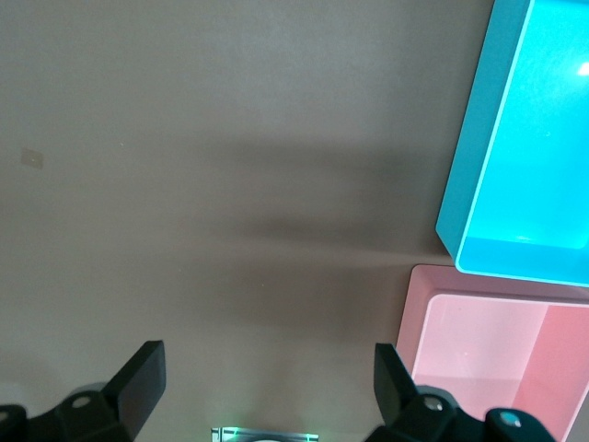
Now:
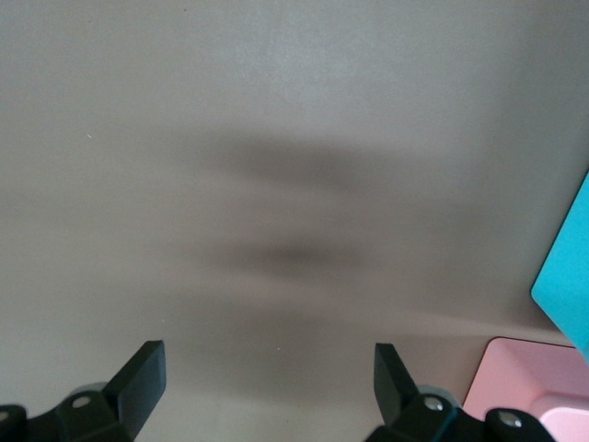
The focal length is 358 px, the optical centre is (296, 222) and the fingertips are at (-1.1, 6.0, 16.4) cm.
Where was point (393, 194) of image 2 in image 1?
[330, 170]
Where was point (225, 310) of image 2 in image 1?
[224, 262]
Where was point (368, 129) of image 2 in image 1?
[306, 124]
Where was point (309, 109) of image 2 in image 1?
[265, 114]
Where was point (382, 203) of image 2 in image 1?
[323, 176]
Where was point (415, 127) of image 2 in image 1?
[338, 121]
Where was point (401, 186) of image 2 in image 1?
[335, 164]
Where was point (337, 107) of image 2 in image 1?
[283, 111]
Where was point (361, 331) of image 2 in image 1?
[323, 268]
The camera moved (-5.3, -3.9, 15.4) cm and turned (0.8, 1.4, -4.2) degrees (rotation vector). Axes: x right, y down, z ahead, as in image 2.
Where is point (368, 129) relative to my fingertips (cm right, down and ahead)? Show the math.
Same point in image 1: (306, 124)
Lens distortion: small
Without the rotation = (306, 124) rotated by (-0.8, -1.4, 4.2) degrees = (304, 130)
Shift in x = 304 − 368 = -64 px
Pixels from centre = 304 − 296 = 8 px
Depth = (focal length × move right − pixels from centre × move ahead) ÷ shift = (358 × (-5.3) − 8 × 15.4) ÷ (-64) = (-1897.4 − 123.2) ÷ (-64) = -2020.6 ÷ (-64) = 31.6 cm
Right of the camera = (x − centre x) × depth ÷ focal length = (368 − 296) × 31.6 ÷ 358 = 6.4 cm
Down from the camera = (y − centre y) × depth ÷ focal length = (129 − 222) × 31.6 ÷ 358 = -8.2 cm
From the fingertips = (right, down, depth) − fingertips = (6.4, -8.2, 31.6) − (-1.1, 6.0, 16.4) = (7.5, -14.2, 15.2) cm
Is that point where the fingertips would close? no
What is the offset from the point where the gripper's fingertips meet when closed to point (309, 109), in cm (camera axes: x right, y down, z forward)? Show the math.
Same point in image 1: (265, 114)
Lens distortion: small
Without the rotation = (265, 114) rotated by (-0.8, -1.4, 4.2) degrees = (264, 117)
Shift in x = 264 − 309 = -45 px
Pixels from centre = 264 − 296 = -32 px
Depth = (focal length × move right − pixels from centre × move ahead) ÷ shift = (358 × (-5.3) − (-32) × 15.4) ÷ (-45) = (-1897.4 − (-492.8)) ÷ (-45) = -1404.6 ÷ (-45) = 31.2 cm
Right of the camera = (x − centre x) × depth ÷ focal length = (309 − 296) × 31.2 ÷ 358 = 1.1 cm
Down from the camera = (y − centre y) × depth ÷ focal length = (109 − 222) × 31.2 ÷ 358 = -9.8 cm
From the fingertips = (right, down, depth) − fingertips = (1.1, -9.8, 31.2) − (-1.1, 6.0, 16.4) = (2.2, -15.8, 14.8) cm
Is that point where the fingertips would close? no
